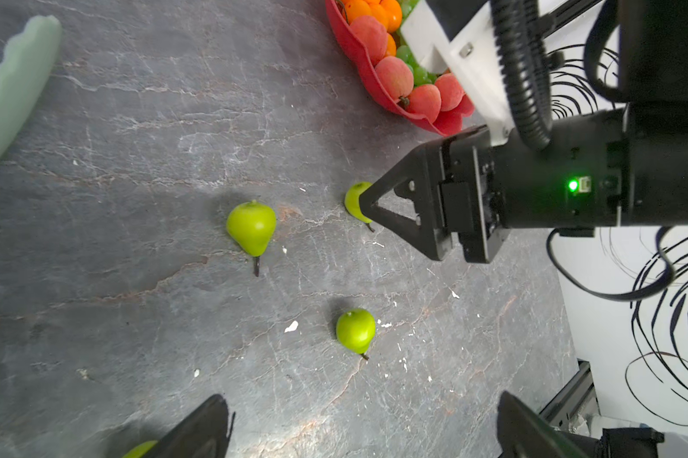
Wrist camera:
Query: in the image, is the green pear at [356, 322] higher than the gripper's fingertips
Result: Yes.
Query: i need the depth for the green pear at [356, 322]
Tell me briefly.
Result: That's 22 centimetres.
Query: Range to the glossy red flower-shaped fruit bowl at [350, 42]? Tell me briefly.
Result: It's roughly 27 centimetres from the lens.
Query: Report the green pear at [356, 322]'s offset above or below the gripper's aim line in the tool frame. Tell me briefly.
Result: The gripper should go 7 centimetres down.
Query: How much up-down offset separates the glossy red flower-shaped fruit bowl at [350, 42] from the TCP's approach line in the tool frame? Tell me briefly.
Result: Shift 12 centimetres up to line up.
